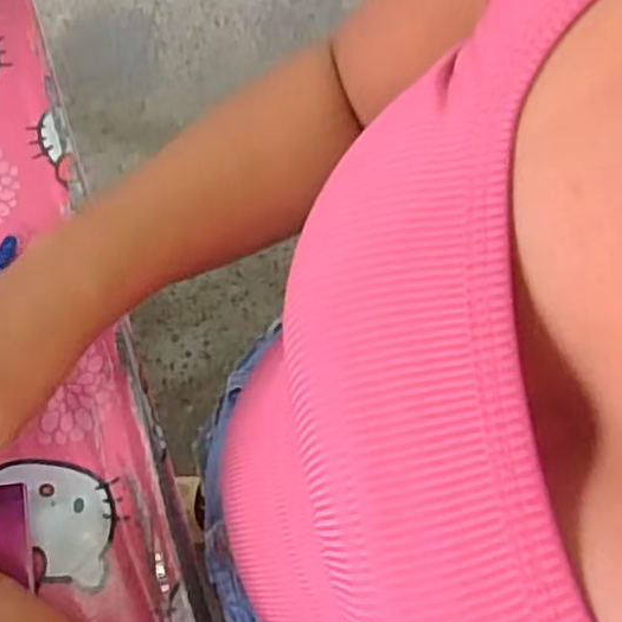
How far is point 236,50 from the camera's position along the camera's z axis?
5.447 ft

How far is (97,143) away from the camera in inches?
57.43

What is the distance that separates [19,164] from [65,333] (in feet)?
0.752

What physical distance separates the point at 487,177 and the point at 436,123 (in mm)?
36

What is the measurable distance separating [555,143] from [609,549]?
0.288 ft

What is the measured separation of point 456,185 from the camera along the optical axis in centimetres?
20.4

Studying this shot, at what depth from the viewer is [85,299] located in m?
0.313

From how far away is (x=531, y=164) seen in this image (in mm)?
190

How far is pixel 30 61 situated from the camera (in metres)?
0.523

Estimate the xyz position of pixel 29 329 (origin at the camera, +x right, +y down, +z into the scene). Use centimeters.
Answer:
(-11.3, 0.7, 29.6)

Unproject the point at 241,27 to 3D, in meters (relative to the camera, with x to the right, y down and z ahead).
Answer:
(-0.157, -0.583, 1.649)

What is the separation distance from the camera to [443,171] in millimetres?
209

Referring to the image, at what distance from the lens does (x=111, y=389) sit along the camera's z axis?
17.60 inches

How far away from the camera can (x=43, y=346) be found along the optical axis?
0.299 meters

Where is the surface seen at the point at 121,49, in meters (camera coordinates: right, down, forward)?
(-0.401, -0.540, 1.603)

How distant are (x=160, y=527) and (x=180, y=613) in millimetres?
47
